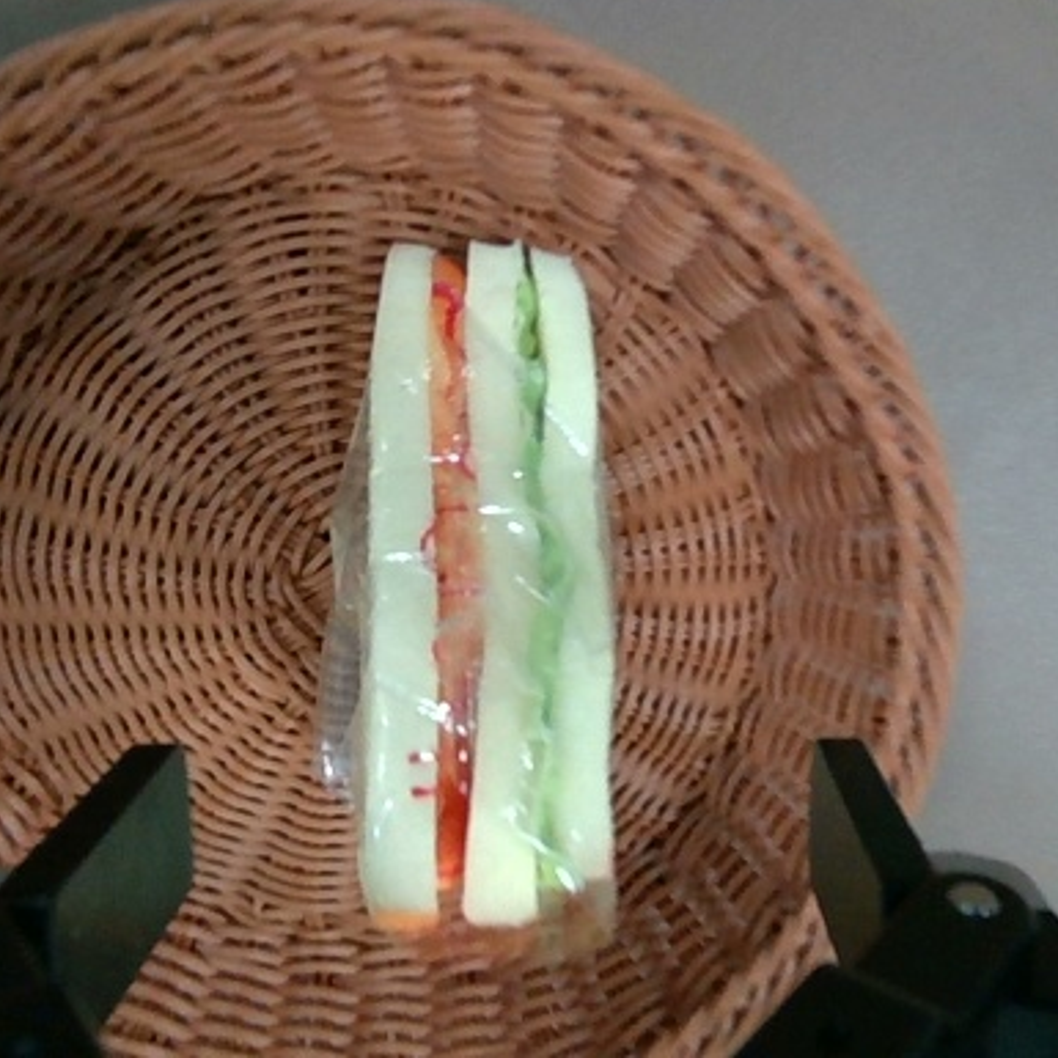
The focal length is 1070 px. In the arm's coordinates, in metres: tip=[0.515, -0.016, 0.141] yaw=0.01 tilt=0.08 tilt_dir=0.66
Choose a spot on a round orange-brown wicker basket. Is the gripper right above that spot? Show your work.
Round orange-brown wicker basket: pixel (67, 375)
Spot straight below the gripper: (569, 659)
Gap right in the image ≈ -0.129 m
Gap up in the image ≈ 0.050 m
Image right, in the arm's axes = (cos(yaw), sin(yaw)) = (cos(0.01), sin(0.01)) = (1.000, 0.010)
Image up, in the arm's axes = (-sin(yaw), cos(yaw)) = (-0.010, 1.000)
Move = gap right × image right + gap up × image up = -0.129 × (1.000, 0.010) + 0.050 × (-0.010, 1.000) = (-0.130, 0.049) m
Goal = tip + move = (0.515, -0.016) + (-0.130, 0.049) = (0.385, 0.033) m
Length of the move = √((-0.130)² + 0.049²) = 0.139 m
Lined up (within 0.02 m)? 0.139 ≥ 0.02, so no
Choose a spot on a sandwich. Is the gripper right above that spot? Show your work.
Sandwich: pixel (479, 561)
Spot straight below the gripper: (569, 659)
Gap right in the image ≈ -0.018 m
Gap up in the image ≈ 0.017 m
Image right, in the arm's axes = (cos(yaw), sin(yaw)) = (cos(0.01), sin(0.01)) = (1.000, 0.010)
Image up, in the arm's axes = (-sin(yaw), cos(yaw)) = (-0.010, 1.000)
Move = gap right × image right + gap up × image up = -0.018 × (1.000, 0.010) + 0.017 × (-0.010, 1.000) = (-0.018, 0.017) m
Goal = tip + move = (0.515, -0.016) + (-0.018, 0.017) = (0.497, 0.001) m
Length of the move = √((-0.018)² + 0.017²) = 0.025 m
Lined up (within 0.02 m)? 0.025 ≥ 0.02, so no
